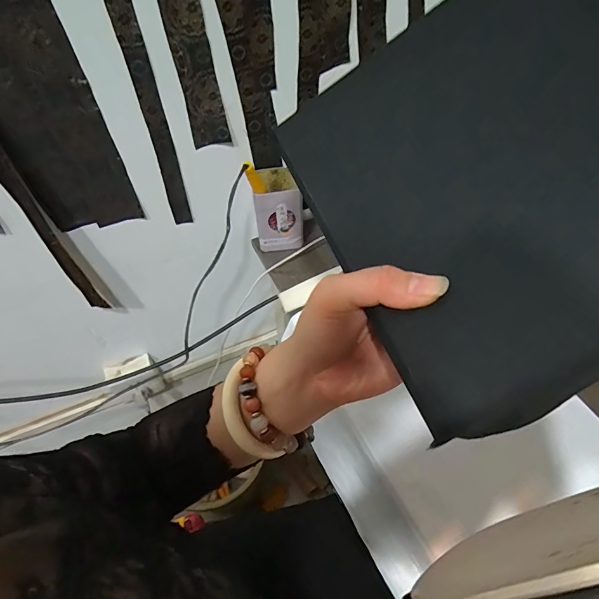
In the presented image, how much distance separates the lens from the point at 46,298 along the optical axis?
0.649 meters

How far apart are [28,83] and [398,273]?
44.1 cm

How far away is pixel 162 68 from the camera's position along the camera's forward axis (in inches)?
18.19

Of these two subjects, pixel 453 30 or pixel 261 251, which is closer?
pixel 453 30

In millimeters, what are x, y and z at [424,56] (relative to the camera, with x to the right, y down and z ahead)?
(106, -207, 349)

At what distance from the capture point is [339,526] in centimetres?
49.6

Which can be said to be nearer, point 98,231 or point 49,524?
point 49,524

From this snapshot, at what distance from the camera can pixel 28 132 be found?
0.460 metres

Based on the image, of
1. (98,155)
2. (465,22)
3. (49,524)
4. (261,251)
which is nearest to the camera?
(49,524)

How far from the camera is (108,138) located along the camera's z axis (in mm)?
498

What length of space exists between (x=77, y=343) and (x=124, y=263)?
7.80 inches

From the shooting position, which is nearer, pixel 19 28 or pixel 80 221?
pixel 19 28

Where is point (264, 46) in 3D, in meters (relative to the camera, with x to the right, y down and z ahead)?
(-0.041, -0.303, 0.489)

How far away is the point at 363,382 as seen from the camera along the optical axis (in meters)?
0.244

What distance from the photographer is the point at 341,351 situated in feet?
0.787

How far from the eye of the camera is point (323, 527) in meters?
0.501

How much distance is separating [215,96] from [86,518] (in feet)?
1.545

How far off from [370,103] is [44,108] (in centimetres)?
35.5

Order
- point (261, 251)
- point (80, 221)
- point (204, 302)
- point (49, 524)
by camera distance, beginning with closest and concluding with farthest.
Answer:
point (49, 524) < point (80, 221) < point (261, 251) < point (204, 302)

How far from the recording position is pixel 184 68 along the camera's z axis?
0.476m

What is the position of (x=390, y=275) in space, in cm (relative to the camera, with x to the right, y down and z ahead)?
(4.6, -1.2, 20.7)

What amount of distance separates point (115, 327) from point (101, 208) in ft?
0.847

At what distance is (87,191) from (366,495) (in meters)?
0.522
